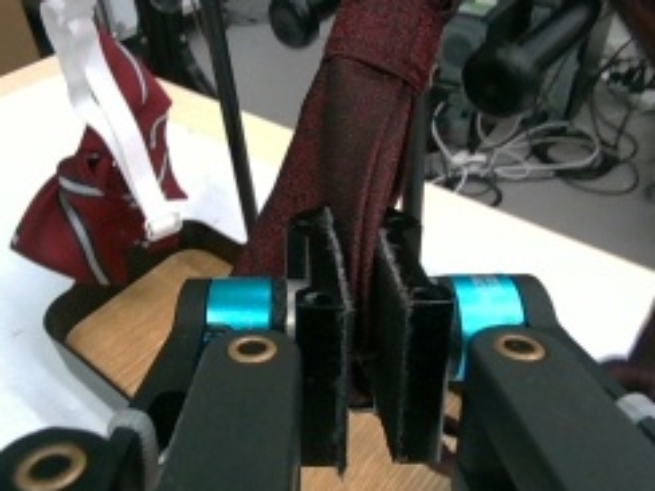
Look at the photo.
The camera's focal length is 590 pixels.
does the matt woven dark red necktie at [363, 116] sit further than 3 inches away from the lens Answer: Yes.
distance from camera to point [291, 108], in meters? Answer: About 1.88 meters from the camera.
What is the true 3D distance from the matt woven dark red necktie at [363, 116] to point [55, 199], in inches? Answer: About 8 inches apart.
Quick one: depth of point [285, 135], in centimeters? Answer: Its depth is about 47 centimeters.
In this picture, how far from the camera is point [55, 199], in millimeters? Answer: I'd say 242 millimeters.
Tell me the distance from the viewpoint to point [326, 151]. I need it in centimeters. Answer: Approximately 10 centimeters.
